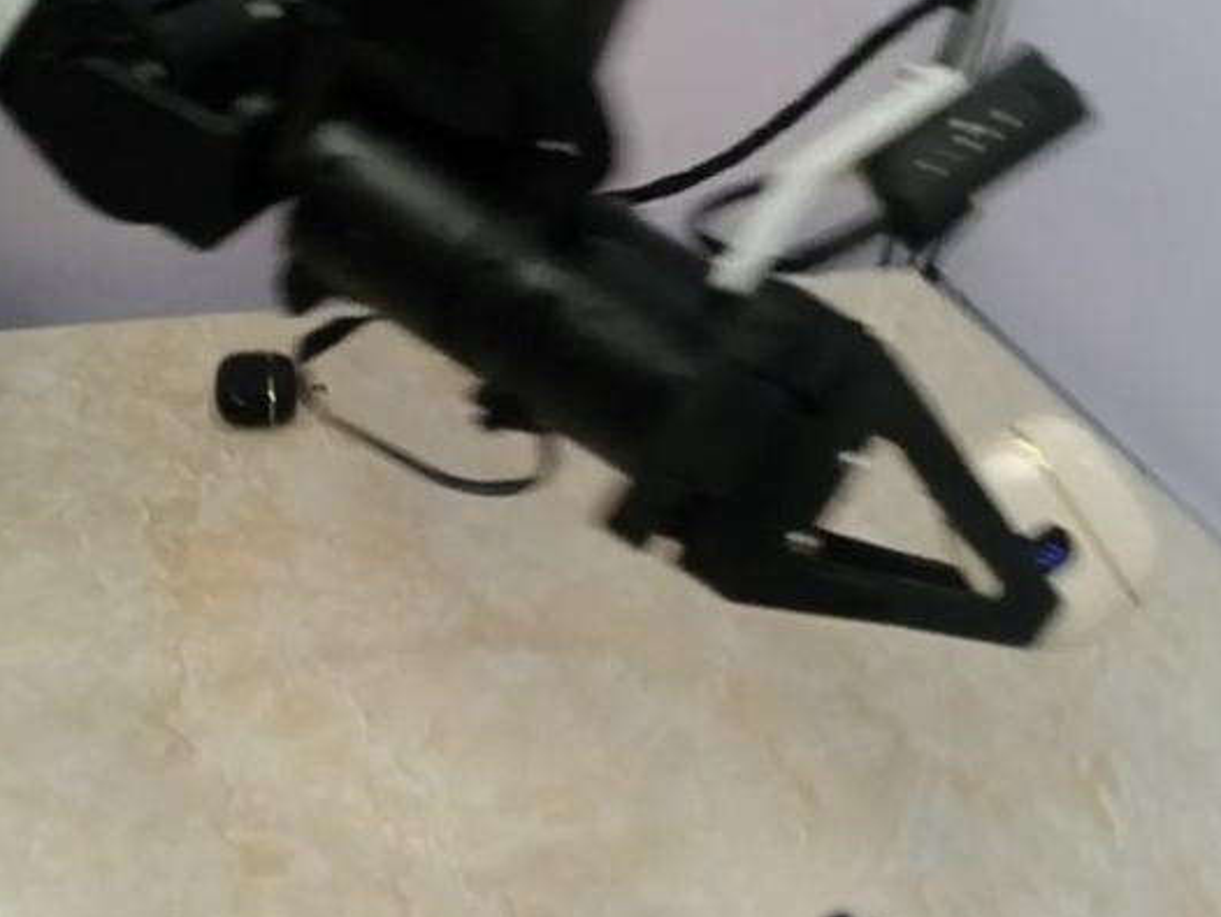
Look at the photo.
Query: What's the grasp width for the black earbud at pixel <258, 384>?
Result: 4.5 cm
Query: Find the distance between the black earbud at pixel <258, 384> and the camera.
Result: 62.3 cm
